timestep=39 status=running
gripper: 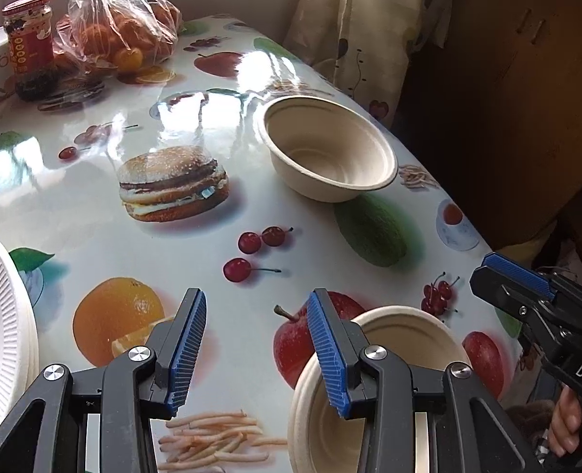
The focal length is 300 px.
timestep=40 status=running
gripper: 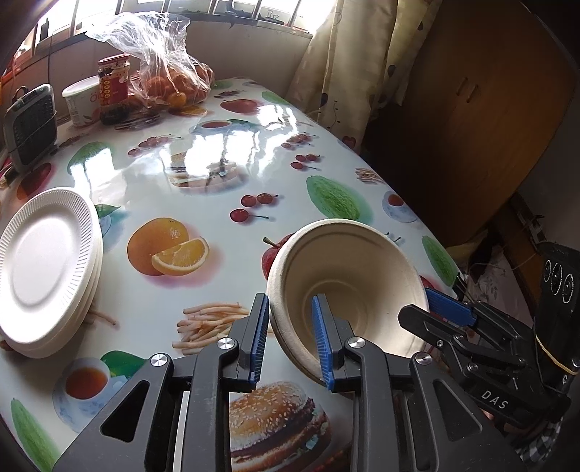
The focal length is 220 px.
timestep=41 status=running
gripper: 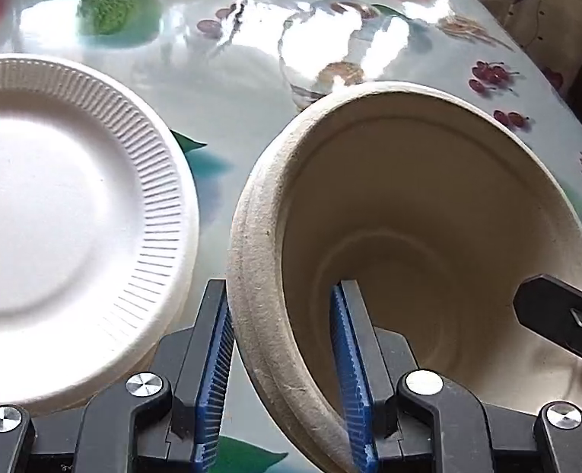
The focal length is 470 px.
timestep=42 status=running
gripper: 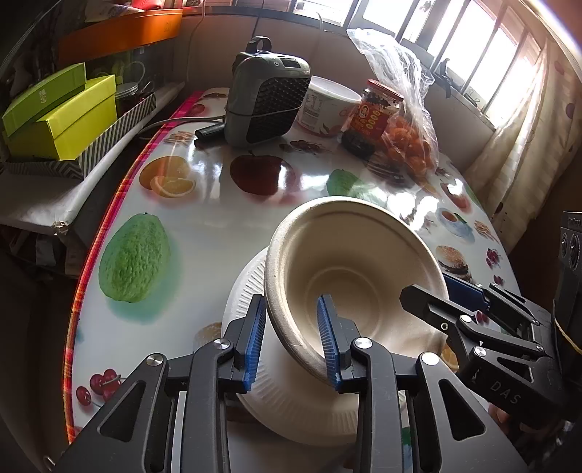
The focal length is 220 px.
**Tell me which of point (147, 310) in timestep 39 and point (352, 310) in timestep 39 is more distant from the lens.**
Point (352, 310) in timestep 39.

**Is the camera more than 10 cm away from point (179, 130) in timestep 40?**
Yes.

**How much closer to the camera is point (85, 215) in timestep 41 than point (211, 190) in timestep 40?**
5.2 cm.

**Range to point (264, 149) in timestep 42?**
29.7 cm.

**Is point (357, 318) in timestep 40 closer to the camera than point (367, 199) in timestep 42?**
Yes.

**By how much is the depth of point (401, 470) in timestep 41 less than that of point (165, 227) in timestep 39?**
13.6 cm.

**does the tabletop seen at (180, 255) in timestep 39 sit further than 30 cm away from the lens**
No.

